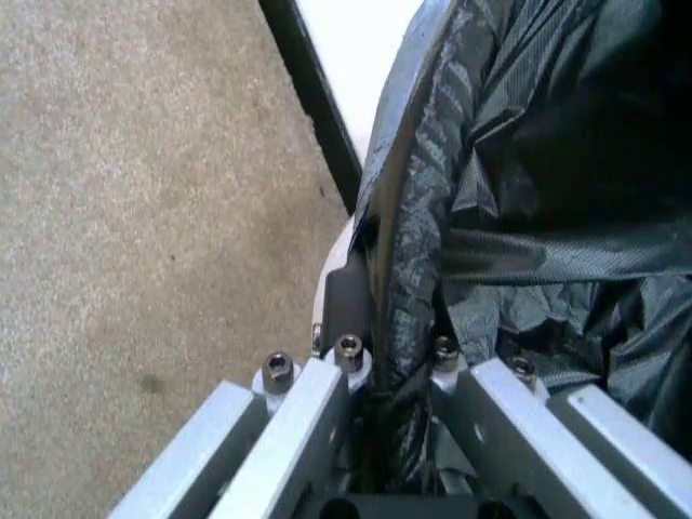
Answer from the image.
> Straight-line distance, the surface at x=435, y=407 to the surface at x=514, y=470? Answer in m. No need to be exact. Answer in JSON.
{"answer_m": 0.03}
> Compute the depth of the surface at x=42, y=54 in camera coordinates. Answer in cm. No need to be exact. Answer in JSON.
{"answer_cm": 30}
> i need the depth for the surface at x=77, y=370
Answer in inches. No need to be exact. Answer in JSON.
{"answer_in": 11}
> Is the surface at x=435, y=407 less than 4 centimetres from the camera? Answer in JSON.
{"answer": false}
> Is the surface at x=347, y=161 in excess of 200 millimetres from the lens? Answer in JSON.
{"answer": true}
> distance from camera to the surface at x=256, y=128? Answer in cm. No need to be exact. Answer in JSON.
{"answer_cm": 44}
